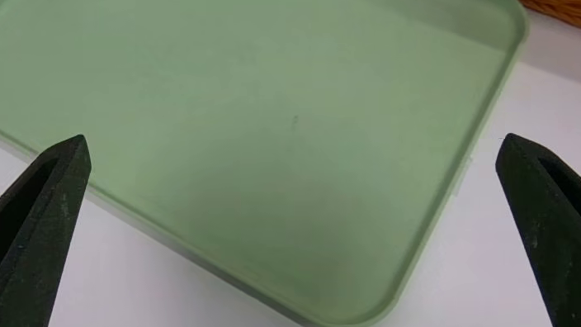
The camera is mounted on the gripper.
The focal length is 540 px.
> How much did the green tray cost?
I can't tell the tray's price from this photo.
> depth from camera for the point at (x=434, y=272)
31.7 cm
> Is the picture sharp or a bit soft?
A bit soft
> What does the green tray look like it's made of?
It seems to be made of smooth plastic.
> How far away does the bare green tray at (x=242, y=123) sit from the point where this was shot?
36.6 cm
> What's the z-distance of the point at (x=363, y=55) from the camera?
38.7 cm
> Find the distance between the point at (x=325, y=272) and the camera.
31.8 cm
